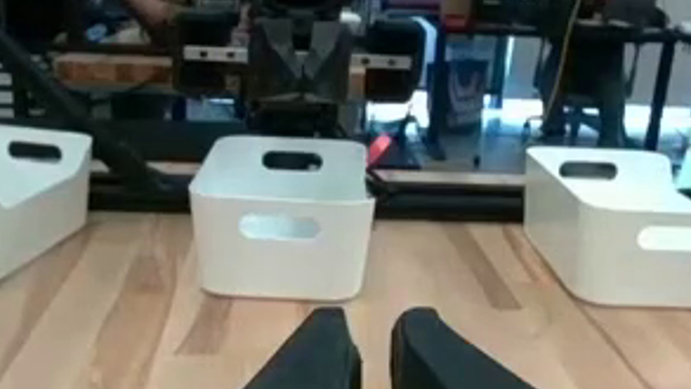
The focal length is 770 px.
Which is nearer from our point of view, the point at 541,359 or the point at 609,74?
the point at 541,359

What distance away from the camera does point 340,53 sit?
555 mm

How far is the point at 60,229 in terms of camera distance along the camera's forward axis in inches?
25.67

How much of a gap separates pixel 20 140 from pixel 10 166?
0.085ft

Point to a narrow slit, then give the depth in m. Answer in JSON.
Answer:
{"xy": [373, 328], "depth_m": 0.540}

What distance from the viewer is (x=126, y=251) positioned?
650 mm

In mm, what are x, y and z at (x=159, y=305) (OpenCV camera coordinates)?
(-137, 81, 555)

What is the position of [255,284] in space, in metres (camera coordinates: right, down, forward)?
(-0.067, 0.066, 0.563)

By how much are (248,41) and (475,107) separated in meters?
3.28

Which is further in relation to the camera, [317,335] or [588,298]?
[588,298]

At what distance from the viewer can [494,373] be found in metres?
0.08

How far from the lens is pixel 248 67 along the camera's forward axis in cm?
56.8

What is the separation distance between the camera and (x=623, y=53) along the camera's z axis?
3544 millimetres

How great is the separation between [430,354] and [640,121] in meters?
4.23

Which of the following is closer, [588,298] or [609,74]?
[588,298]

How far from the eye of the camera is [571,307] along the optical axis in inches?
23.58

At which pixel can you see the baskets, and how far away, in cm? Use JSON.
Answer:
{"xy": [286, 208], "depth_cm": 54.0}

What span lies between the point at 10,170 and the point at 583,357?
0.53m

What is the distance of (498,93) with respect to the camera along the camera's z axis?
3.84 metres
